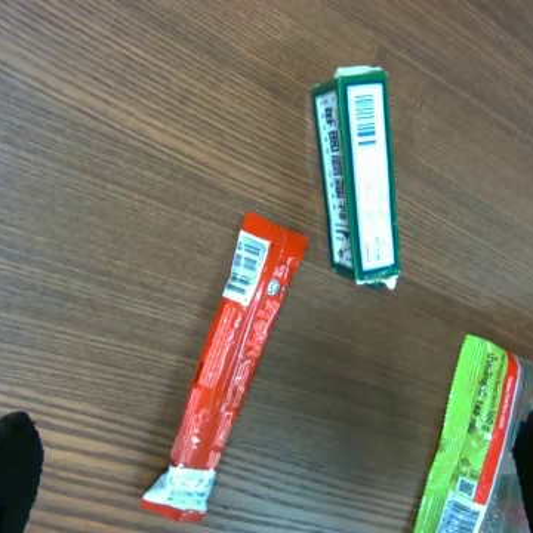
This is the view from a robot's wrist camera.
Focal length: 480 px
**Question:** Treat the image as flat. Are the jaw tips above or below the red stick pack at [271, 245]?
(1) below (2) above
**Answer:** 1

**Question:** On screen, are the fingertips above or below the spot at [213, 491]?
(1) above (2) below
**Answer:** 1

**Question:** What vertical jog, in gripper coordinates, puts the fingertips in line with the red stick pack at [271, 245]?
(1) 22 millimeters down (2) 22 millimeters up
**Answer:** 1

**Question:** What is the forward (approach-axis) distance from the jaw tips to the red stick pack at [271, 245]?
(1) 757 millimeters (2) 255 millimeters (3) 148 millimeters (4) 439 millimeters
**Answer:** 3

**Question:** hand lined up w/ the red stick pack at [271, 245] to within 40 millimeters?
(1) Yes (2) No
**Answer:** 1

